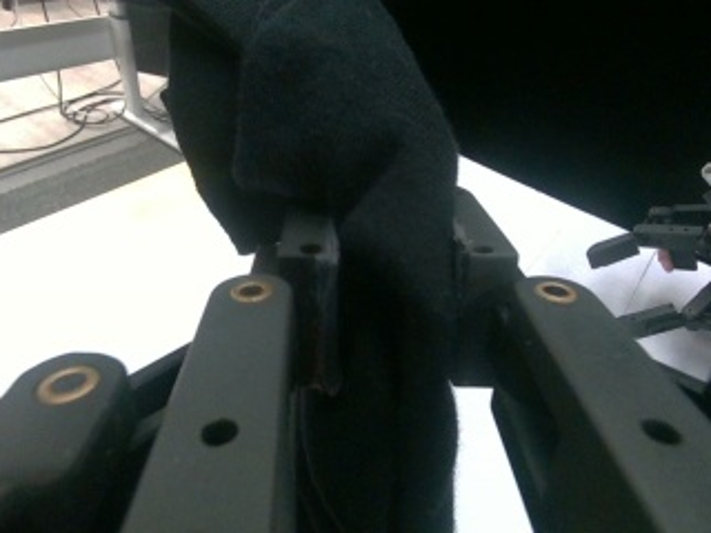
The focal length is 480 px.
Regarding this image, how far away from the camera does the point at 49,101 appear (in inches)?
76.33

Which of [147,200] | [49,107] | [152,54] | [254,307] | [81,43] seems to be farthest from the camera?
[152,54]

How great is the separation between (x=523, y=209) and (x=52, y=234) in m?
0.49

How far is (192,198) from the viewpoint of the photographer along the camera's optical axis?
1.643 ft

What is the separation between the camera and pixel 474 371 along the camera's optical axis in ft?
0.31

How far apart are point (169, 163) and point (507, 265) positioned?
5.867ft

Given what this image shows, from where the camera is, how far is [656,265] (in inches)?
20.00

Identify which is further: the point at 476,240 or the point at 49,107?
the point at 49,107

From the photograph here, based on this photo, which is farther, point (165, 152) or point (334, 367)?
point (165, 152)

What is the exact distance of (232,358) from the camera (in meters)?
0.06

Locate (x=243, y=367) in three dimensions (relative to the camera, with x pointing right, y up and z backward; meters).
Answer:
(-0.014, -0.013, -0.061)

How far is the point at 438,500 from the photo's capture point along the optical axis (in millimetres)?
99

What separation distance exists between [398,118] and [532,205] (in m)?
0.53

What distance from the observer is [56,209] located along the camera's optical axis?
1.41 meters

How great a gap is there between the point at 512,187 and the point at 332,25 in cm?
55.6

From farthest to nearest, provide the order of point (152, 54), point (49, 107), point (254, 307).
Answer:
point (152, 54)
point (49, 107)
point (254, 307)

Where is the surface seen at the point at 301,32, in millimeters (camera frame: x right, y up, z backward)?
(-10, 44, -89)

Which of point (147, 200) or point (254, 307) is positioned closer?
point (254, 307)

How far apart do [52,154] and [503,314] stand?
1937 millimetres

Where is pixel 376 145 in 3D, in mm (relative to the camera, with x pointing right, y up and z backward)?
(4, 23, -92)

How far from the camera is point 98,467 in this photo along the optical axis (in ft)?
0.18

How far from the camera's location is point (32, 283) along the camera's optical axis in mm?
384
